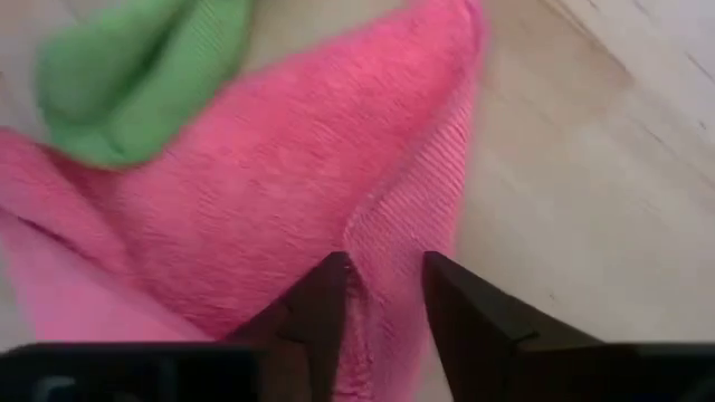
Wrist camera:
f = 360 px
If I want the jaws centered on the pink towel seen at (385, 280) vertically in the wrist view, how far up or down do I go, in inches? Return JSON. Positive means down.
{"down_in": 0.3}
What's the camera depth reading for the pink towel seen at (385, 280), in inches? Return JSON.
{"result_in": 4.5}
